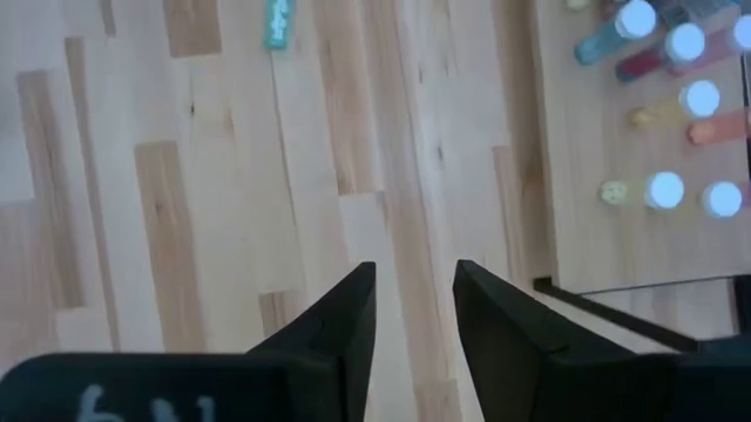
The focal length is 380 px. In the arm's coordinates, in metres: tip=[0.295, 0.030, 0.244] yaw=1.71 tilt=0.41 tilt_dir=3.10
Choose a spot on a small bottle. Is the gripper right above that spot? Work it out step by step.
Small bottle: pixel (682, 48)
Going straight down, the gripper lands at: (372, 243)
Gap right in the picture ≈ 0.226 m
Gap up in the picture ≈ 0.147 m
Picture right, in the arm's axes = (cos(yaw), sin(yaw)) = (cos(1.71), sin(1.71)) = (-0.139, 0.990)
Picture up, in the arm's axes = (-sin(yaw), cos(yaw)) = (-0.990, -0.139)
Move = gap right · picture right + gap up · picture up = 0.226 · (-0.139, 0.990) + 0.147 · (-0.990, -0.139) = (-0.177, 0.203) m
Goal = tip + move = (0.295, 0.030) + (-0.177, 0.203) = (0.118, 0.233) m
Distance to move = √((-0.177)² + 0.203²) = 0.269 m
Lined up (within 0.02 m)? 0.269 ≥ 0.02, so no
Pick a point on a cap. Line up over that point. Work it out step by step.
Cap: pixel (699, 94)
Going straight down, the gripper lands at: (372, 243)
Gap right in the picture ≈ 0.241 m
Gap up in the picture ≈ 0.115 m
Picture right, in the arm's axes = (cos(yaw), sin(yaw)) = (cos(1.71), sin(1.71)) = (-0.139, 0.990)
Picture up, in the arm's axes = (-sin(yaw), cos(yaw)) = (-0.990, -0.139)
Move = gap right · picture right + gap up · picture up = 0.241 · (-0.139, 0.990) + 0.115 · (-0.990, -0.139) = (-0.147, 0.223) m
Goal = tip + move = (0.295, 0.030) + (-0.147, 0.223) = (0.148, 0.253) m
Distance to move = √((-0.147)² + 0.223²) = 0.267 m
Lined up already (within 0.02 m)? 0.267 ≥ 0.02, so no
